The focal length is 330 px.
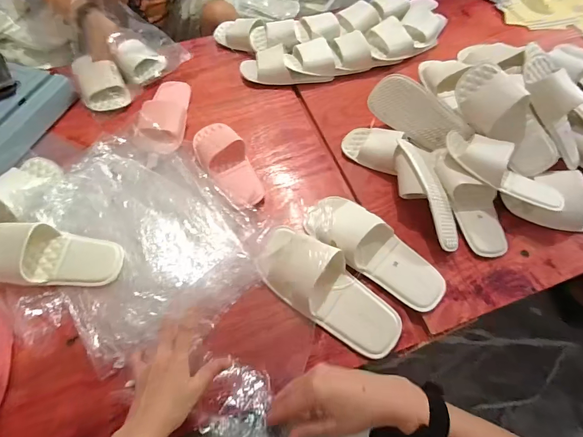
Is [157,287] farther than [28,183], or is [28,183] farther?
[28,183]

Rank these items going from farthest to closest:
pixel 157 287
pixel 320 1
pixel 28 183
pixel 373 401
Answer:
1. pixel 320 1
2. pixel 28 183
3. pixel 157 287
4. pixel 373 401

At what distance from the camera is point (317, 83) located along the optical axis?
33.18 inches

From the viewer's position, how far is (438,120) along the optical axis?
26.62 inches

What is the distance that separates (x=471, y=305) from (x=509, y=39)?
71.6cm

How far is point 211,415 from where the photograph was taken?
0.45 metres

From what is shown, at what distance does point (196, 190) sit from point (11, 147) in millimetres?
397

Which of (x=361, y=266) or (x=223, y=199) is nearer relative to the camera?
(x=361, y=266)

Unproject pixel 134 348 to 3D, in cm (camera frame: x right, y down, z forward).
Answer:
(-24.2, 20.0, 51.7)

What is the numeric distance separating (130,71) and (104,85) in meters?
0.08

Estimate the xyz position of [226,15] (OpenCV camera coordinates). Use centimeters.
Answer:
(-19.5, -61.4, 101.1)

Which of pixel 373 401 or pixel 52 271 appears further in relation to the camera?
pixel 52 271

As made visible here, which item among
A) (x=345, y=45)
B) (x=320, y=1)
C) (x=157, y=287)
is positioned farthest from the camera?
(x=320, y=1)

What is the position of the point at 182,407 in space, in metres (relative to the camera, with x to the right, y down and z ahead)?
(-0.138, 0.238, 0.422)

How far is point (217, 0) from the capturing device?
1.00 metres

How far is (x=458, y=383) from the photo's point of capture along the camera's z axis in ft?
3.31

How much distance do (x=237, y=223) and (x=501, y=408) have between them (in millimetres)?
938

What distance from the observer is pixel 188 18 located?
100.2cm

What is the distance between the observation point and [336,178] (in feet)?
2.26

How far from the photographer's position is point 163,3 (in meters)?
1.09

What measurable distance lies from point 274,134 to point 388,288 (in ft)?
1.36

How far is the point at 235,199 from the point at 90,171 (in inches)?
11.70

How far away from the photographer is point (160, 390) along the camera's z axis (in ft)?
1.37
